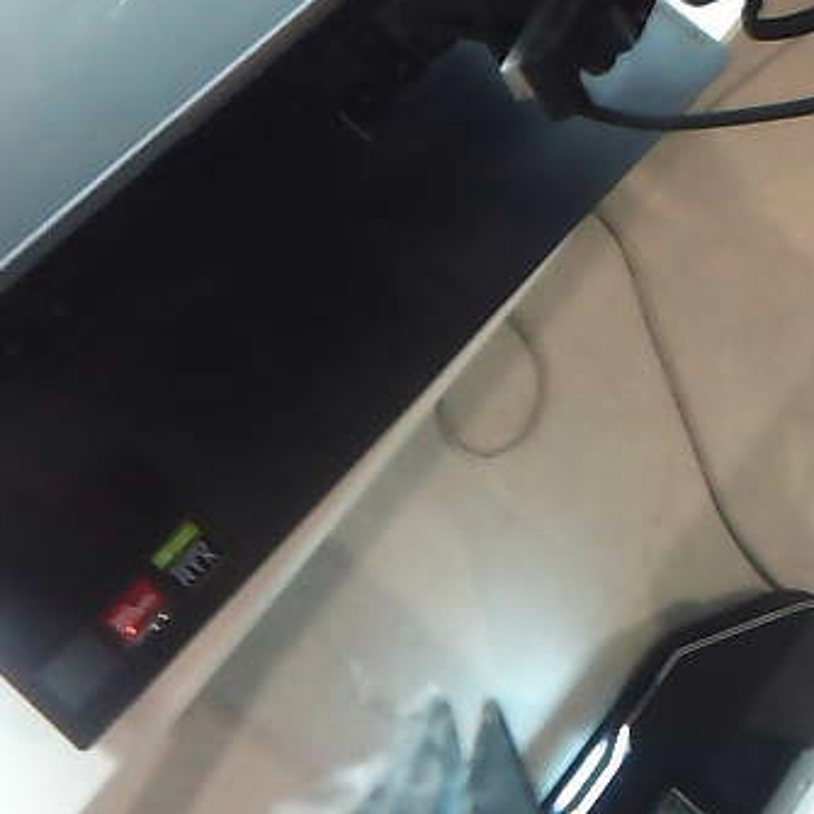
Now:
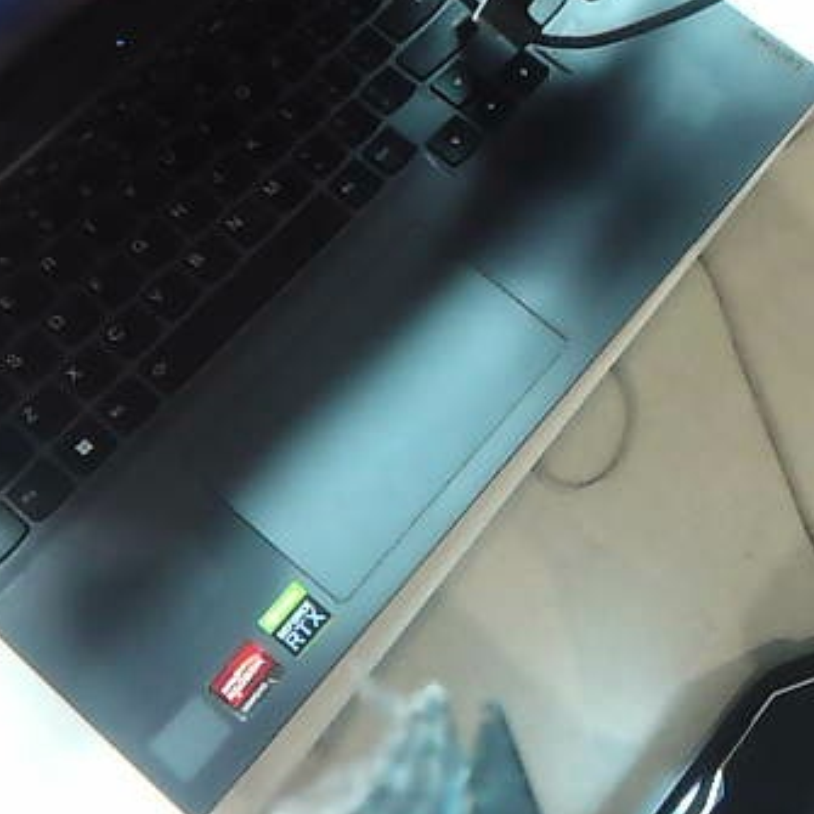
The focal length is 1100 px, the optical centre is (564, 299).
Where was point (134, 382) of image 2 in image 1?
[34, 321]
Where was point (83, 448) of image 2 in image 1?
out of view
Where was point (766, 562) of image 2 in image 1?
[673, 527]
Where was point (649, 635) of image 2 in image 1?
[559, 600]
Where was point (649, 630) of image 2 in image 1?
[559, 595]
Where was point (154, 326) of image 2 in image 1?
[47, 269]
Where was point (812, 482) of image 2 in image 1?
[718, 450]
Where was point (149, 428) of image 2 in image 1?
[42, 369]
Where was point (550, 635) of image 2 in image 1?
[460, 601]
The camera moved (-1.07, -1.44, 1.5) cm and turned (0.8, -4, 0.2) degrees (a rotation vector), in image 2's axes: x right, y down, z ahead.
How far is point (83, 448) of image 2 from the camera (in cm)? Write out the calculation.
Same point in image 1: out of view, so can't triangulate
Depth ≈ 37.8 cm
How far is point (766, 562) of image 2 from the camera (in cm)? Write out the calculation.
Same point in image 1: (673, 527)
Lens distortion: small
Without the rotation = (673, 527) rotated by (-0.8, 4, -0.2) degrees = (753, 545)
Disparity in y = 545 - 562 = -17 px
Pixels from centre = 545 - 299 = 246 px
Depth = (focal length * move down - pixels from centre * move ahead) / disparity = (1100 * (-1.44) - 246 * 1.5) / (-17) = (-1584 - 369) / (-17) = -1953 / (-17) = 114.9 cm
